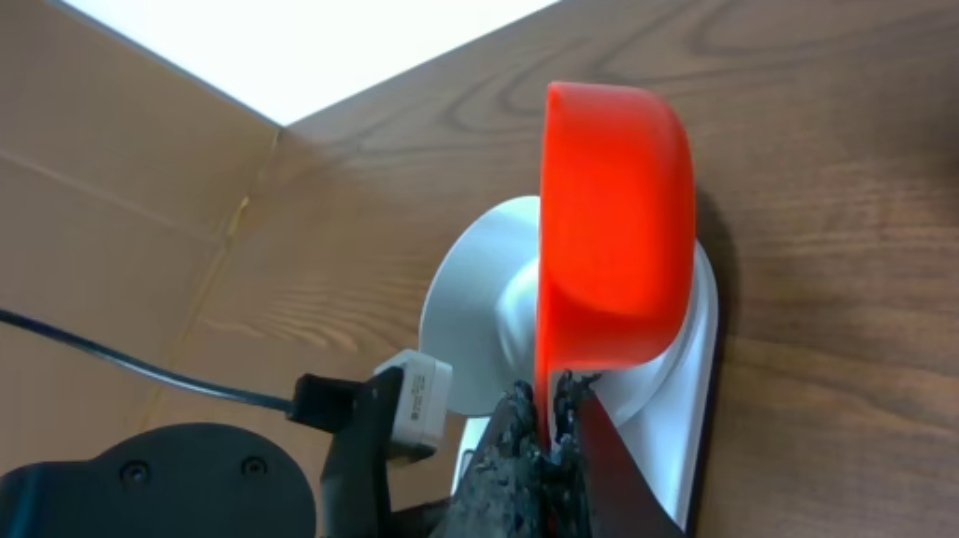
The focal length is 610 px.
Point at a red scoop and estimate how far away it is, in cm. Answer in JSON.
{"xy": [615, 228], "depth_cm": 9.1}
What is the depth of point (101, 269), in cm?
83.6
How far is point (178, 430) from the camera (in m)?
0.159
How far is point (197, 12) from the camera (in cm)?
77.5
